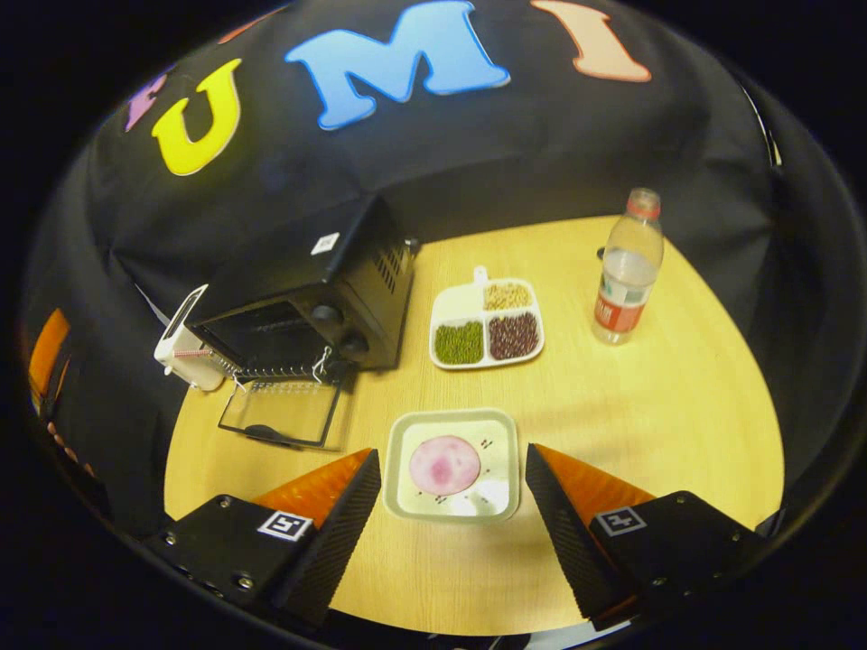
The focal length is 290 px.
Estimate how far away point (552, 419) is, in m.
0.29
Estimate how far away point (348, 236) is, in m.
0.32
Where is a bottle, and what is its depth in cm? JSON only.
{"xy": [633, 251], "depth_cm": 21.7}
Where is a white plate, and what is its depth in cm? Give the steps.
Location: (457, 310)
Endpoints: (431, 321), (539, 312)
Size in pixels = √((539 - 431)² + (321 - 312)²) = 108 px
True size ≈ 15.5 cm
Distance from the camera = focal length × true size / size in pixels = 290 × 15.5 / 108 = 41.6 cm
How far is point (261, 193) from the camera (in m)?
0.42
